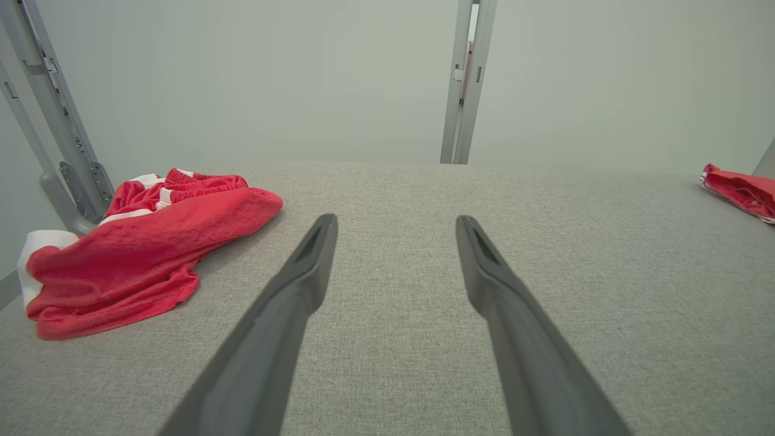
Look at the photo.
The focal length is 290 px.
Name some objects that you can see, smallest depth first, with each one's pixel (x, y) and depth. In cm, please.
- red cloth garment: [137, 264], 22.3 cm
- grey metal bracket: [84, 206], 84.9 cm
- grey metal bracket: [104, 186], 86.2 cm

